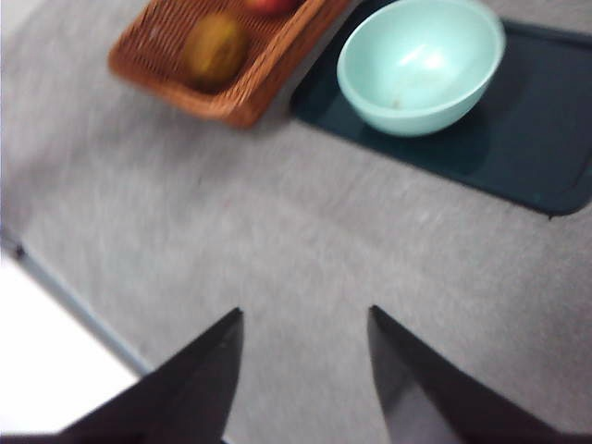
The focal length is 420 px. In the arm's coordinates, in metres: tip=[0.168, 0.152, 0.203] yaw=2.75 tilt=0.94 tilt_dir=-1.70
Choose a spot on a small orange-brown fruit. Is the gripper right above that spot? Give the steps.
Small orange-brown fruit: at (214, 48)
Spot straight below the gripper: (397, 400)
Gap right in the image ≈ -0.134 m
Gap up in the image ≈ 0.315 m
Image right, in the arm's axes = (cos(yaw), sin(yaw)) = (cos(2.75), sin(2.75)) = (-0.924, 0.382)
Image up, in the arm's axes = (-sin(yaw), cos(yaw)) = (-0.382, -0.924)
Move = gap right × image right + gap up × image up = -0.134 × (-0.924, 0.382) + 0.315 × (-0.382, -0.924) = (0.003, -0.342) m
Target = tip + move = (0.168, 0.152) + (0.003, -0.342) = (0.171, -0.190) m
Length of the move = √(0.003² + (-0.342)²) = 0.342 m
Lined up (within 0.02 m)? 0.342 ≥ 0.02, so no
